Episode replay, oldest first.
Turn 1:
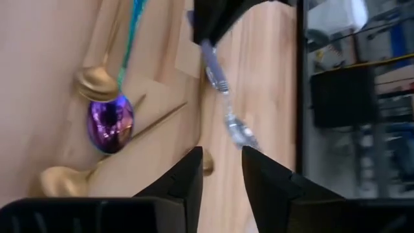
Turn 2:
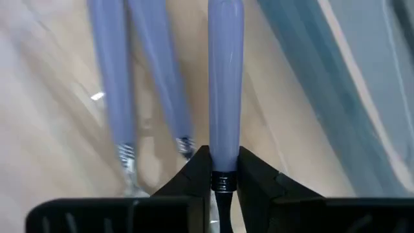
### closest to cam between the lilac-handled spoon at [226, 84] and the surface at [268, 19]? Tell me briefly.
Looks like the lilac-handled spoon at [226, 84].

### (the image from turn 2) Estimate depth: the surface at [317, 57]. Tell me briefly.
Somewhere near 5.3 inches.

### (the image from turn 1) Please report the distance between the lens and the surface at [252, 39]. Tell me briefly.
Looks like 14.7 inches.

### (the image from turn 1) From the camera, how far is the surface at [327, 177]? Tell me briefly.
The camera is 89.6 inches from the surface at [327, 177].

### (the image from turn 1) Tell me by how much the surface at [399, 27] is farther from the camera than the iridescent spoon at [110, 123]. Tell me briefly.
About 125.7 inches further away.

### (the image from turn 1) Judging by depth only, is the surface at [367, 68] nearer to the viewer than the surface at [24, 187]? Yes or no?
no

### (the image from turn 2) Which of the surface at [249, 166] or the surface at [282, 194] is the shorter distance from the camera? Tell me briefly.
The surface at [282, 194] is nearer.

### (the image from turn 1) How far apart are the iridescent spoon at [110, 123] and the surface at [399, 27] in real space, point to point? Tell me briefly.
roughly 187.9 inches

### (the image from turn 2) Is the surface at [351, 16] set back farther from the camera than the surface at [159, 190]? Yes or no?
yes

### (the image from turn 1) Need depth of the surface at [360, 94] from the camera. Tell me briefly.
Its depth is about 76.3 inches.

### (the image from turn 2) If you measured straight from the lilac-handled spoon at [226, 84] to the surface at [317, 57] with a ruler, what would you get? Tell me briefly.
Around 3.4 inches.

